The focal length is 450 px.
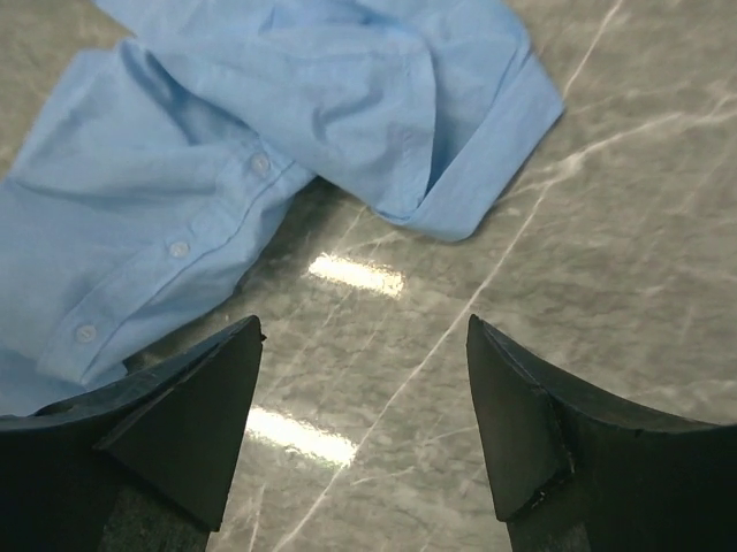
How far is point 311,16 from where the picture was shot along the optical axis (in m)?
0.375

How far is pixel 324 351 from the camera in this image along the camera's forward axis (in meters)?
0.335

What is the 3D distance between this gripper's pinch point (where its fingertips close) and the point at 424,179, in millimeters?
187

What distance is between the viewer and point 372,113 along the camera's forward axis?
11.68 inches

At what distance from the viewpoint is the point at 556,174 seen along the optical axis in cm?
32.5

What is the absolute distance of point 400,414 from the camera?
1.044 ft

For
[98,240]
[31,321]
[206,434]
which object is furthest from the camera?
[98,240]

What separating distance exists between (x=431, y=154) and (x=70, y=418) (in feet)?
0.905

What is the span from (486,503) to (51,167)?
1.228 ft

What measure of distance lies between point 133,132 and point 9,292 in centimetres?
13.2

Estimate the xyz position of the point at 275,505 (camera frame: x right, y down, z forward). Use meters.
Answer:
(-0.073, 0.167, 0.324)

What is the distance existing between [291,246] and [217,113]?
109 mm

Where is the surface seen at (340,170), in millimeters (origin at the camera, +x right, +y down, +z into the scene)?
(-25, -69, 301)

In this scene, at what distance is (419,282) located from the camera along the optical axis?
0.330m

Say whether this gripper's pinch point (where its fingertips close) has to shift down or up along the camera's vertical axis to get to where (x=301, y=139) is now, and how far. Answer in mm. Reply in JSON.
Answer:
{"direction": "up", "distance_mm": 106}

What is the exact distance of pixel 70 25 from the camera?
42.7 cm

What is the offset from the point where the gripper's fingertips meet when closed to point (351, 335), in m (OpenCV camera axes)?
(-0.014, 0.027, 0.184)

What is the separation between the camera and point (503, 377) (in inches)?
4.09

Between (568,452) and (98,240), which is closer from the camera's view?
(568,452)

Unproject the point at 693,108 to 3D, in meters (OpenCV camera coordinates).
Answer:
(0.223, -0.117, 0.315)

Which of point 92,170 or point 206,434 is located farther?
point 92,170

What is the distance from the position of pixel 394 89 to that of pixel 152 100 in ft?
0.526

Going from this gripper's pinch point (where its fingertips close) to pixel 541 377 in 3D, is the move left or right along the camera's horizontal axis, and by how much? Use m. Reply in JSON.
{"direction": "right", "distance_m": 0.039}

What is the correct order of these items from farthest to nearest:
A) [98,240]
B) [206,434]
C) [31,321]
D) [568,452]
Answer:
[98,240], [31,321], [206,434], [568,452]

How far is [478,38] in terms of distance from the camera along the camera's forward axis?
34.7cm

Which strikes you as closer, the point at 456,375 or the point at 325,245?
the point at 456,375

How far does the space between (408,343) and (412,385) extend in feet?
0.098
